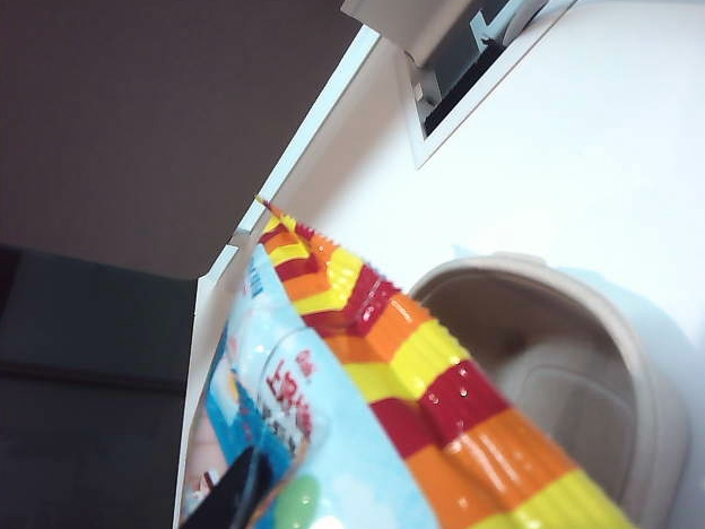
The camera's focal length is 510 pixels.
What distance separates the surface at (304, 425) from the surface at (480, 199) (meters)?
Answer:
0.195 meters.
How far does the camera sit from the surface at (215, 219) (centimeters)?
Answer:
55.4 centimeters.
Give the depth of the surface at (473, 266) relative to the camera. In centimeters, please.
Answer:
17.5 centimeters.
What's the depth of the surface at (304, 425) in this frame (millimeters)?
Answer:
83 millimeters.
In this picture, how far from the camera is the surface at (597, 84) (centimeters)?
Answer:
20.8 centimeters.
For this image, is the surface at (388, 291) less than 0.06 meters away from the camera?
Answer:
No.
